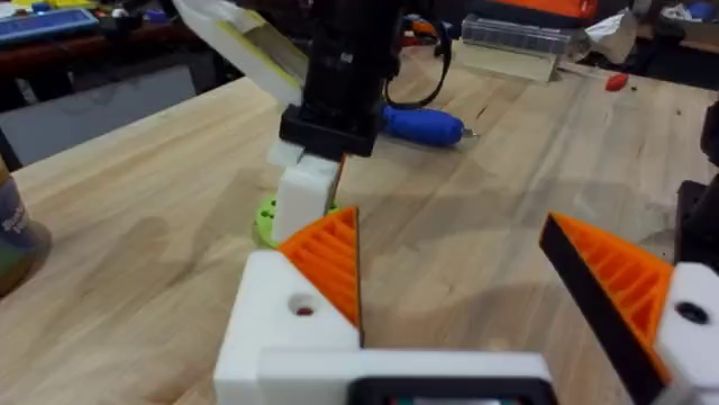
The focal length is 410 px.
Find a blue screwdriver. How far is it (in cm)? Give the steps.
Location: (428, 127)
Opposite edges: (426, 144), (429, 109)
Span in the image = sqrt((429 - 426)^2 + (144 - 109)^2) = 35 px
True span: about 4.7 cm
Distance from the camera = focal length * true span / span in the image = 410 * 4.7 / 35 = 55.1 cm
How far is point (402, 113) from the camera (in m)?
0.567
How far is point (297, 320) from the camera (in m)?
0.137
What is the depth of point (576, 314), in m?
0.352
